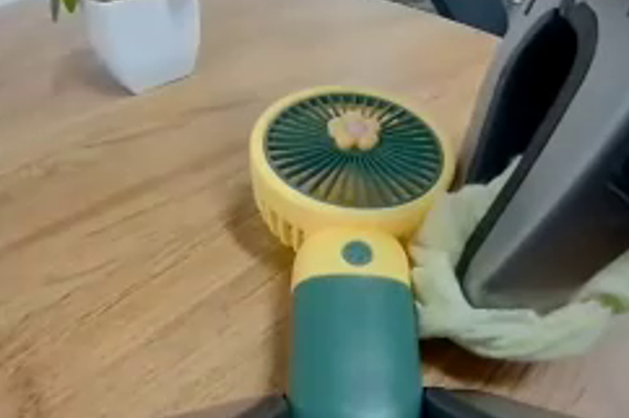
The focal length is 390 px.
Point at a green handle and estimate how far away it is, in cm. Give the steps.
Location: (354, 369)
Edge pixels: (289, 379), (419, 379)
Size in pixels = 419 - 289 = 130 px
Actual size: about 3.4 cm
Distance from the camera = focal length * actual size / size in pixels = 390 * 3.4 / 130 = 10.2 cm
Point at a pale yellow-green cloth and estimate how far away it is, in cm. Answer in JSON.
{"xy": [497, 333], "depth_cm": 10.1}
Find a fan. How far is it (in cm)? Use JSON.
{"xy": [346, 167], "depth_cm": 12.6}
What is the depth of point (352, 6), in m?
0.43
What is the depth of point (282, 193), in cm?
12.7
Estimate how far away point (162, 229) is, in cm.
16.1
